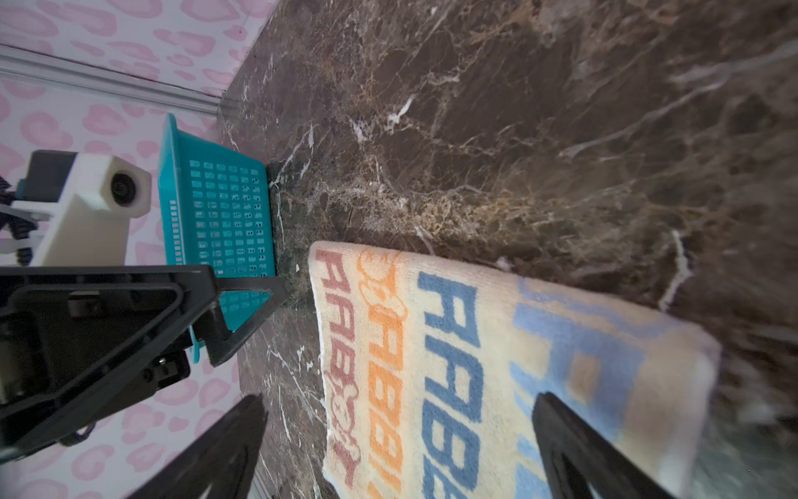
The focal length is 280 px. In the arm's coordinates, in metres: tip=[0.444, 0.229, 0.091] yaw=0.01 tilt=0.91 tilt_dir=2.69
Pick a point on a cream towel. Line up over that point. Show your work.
Cream towel: at (447, 340)
Spot straight below the gripper: (493, 350)
Gap right in the image ≈ -0.030 m
Gap up in the image ≈ -0.006 m (as if seen from straight overhead; perspective puts the point's pixel above the landing spot)
Image right, in the arm's axes = (cos(yaw), sin(yaw)) = (cos(0.01), sin(0.01)) = (1.000, 0.010)
Image up, in the arm's axes = (-sin(yaw), cos(yaw)) = (-0.010, 1.000)
Move = gap right · image right + gap up · image up = -0.030 · (1.000, 0.010) + (-0.006) · (-0.010, 1.000) = (-0.030, -0.006) m
Target = tip + move = (0.444, 0.229) + (-0.030, -0.006) = (0.414, 0.223) m
Distance to move = √((-0.030)² + (-0.006)²) = 0.031 m
Lined up to begin with (within 0.02 m)? 0.031 ≥ 0.02, so no
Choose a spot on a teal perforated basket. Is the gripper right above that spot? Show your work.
Teal perforated basket: at (212, 182)
Spot straight below the gripper: (493, 350)
Gap right in the image ≈ -0.320 m
Gap up in the image ≈ 0.097 m
Image right, in the arm's axes = (cos(yaw), sin(yaw)) = (cos(0.01), sin(0.01)) = (1.000, 0.010)
Image up, in the arm's axes = (-sin(yaw), cos(yaw)) = (-0.010, 1.000)
Move = gap right · image right + gap up · image up = -0.320 · (1.000, 0.010) + 0.097 · (-0.010, 1.000) = (-0.321, 0.094) m
Target = tip + move = (0.444, 0.229) + (-0.321, 0.094) = (0.123, 0.323) m
Distance to move = √((-0.321)² + 0.094²) = 0.334 m
Lined up (within 0.02 m)? 0.334 ≥ 0.02, so no
